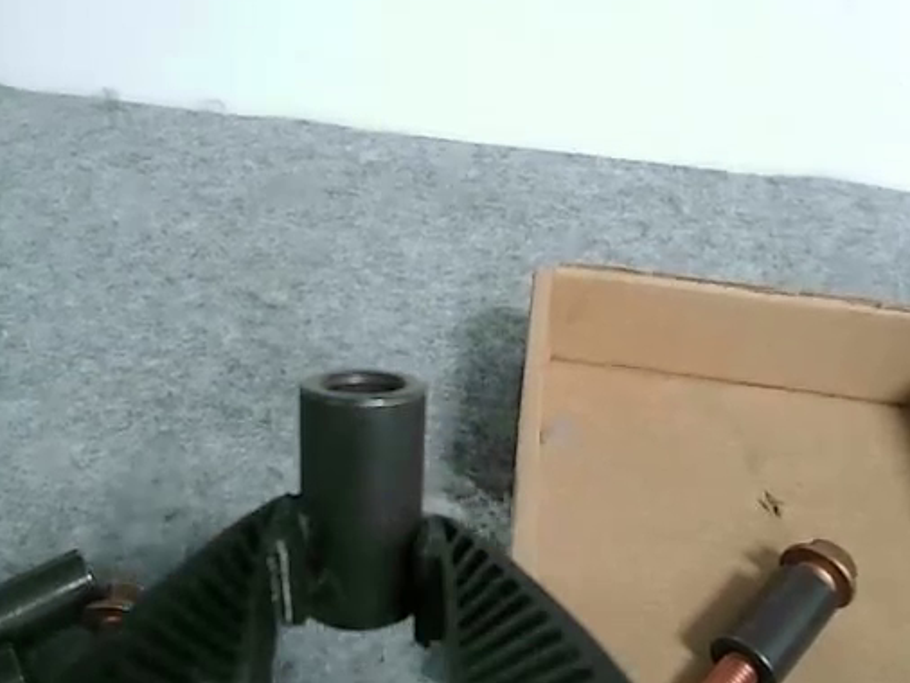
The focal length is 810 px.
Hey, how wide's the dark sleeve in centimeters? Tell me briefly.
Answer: 1.9 centimetres
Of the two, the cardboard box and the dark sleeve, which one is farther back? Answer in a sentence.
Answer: The more distant is the cardboard box.
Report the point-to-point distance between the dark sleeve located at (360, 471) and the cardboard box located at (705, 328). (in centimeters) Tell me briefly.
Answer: Best guess: 20.8 centimetres.
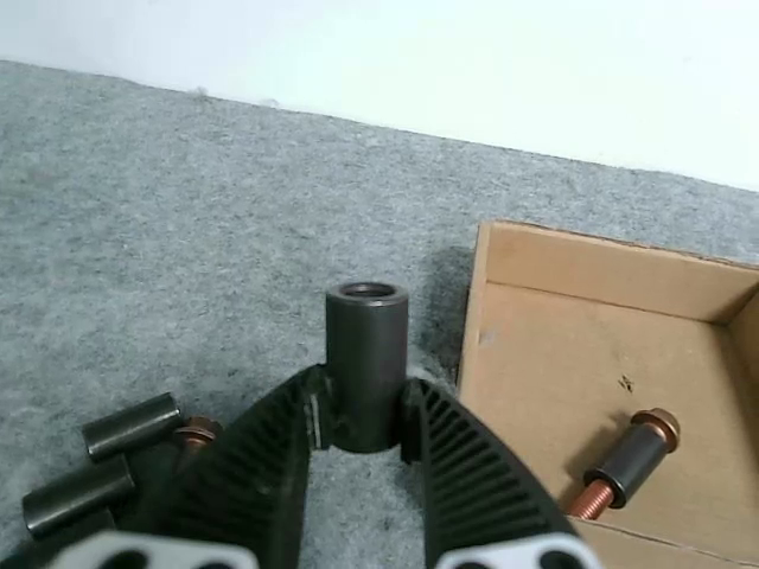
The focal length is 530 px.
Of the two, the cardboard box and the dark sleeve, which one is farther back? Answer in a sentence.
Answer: The more distant is the cardboard box.
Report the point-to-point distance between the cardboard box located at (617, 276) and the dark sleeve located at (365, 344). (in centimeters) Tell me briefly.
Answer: Best guess: 21.7 centimetres.
